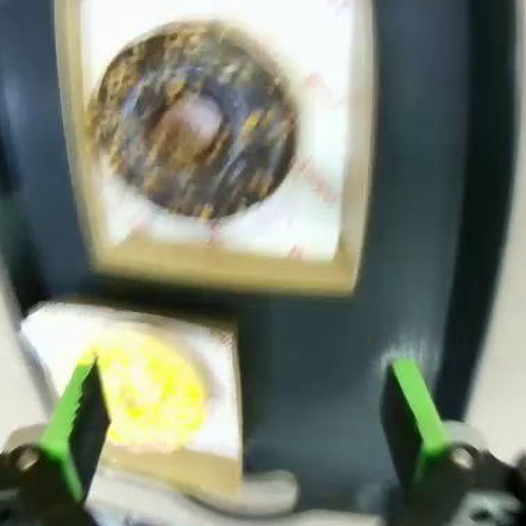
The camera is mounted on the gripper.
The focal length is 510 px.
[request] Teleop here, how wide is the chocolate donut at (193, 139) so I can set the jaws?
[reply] The chocolate donut at (193, 139): about 9.2 centimetres.
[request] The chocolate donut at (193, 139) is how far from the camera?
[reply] Around 21.7 centimetres.
